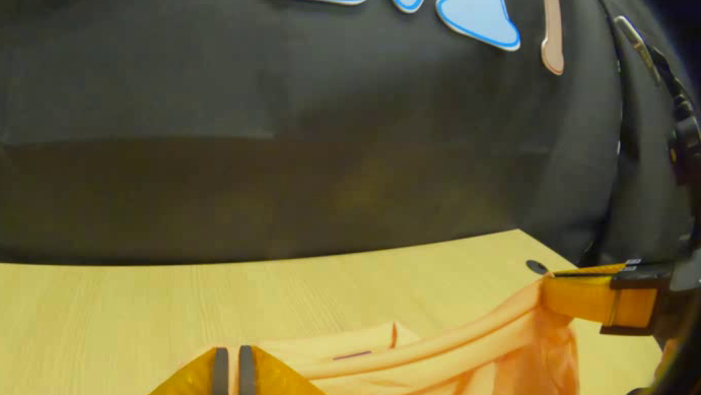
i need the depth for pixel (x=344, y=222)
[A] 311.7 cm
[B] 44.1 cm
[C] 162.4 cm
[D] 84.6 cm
B
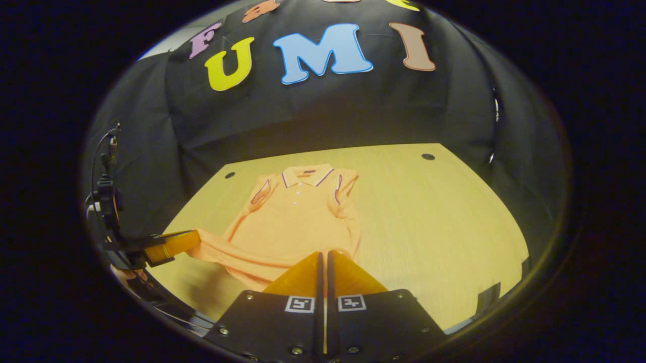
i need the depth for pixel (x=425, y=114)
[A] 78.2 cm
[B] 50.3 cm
B
